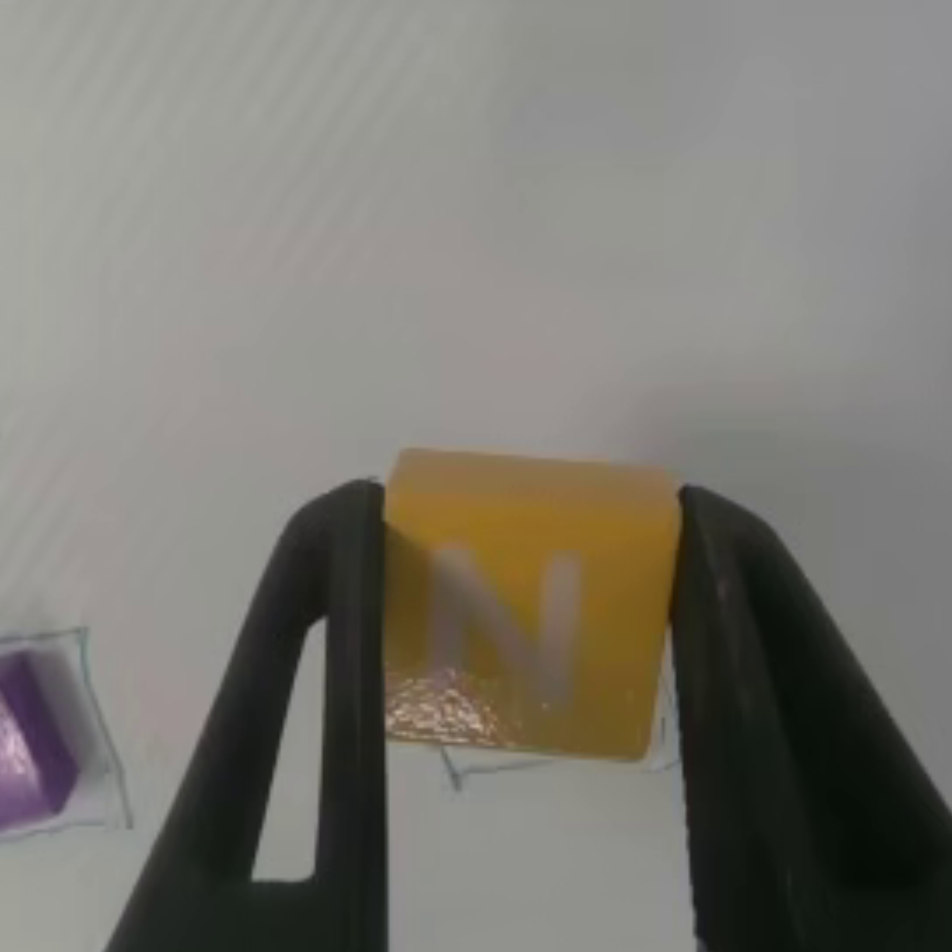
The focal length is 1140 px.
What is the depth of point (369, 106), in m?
0.195
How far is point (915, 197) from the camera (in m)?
0.205
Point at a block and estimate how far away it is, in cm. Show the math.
Position in the image: (530, 540)
Edge pixels: (514, 747), (536, 461)
Apparent span = sqrt((536 - 514)**2 + (747 - 461)**2) = 287 px
True span ~ 3.2 cm
Distance from the camera = focal length * true span / apparent span = 1140 * 3.2 / 287 = 12.7 cm
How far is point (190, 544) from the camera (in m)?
0.216
